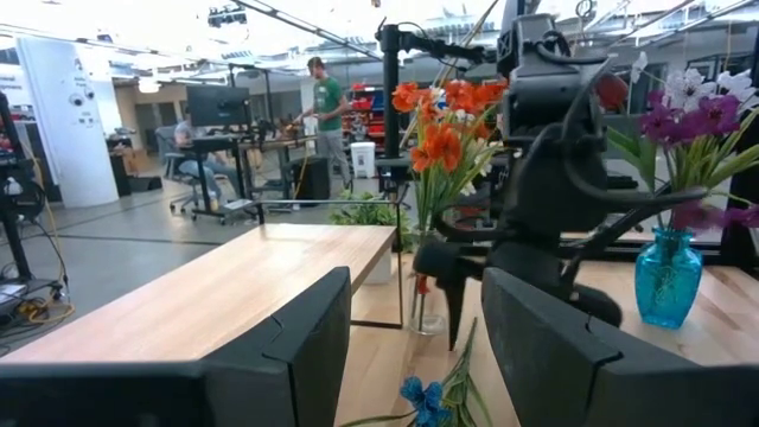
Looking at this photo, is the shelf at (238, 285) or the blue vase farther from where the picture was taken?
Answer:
the blue vase
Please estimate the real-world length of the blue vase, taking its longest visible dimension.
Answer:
130 mm
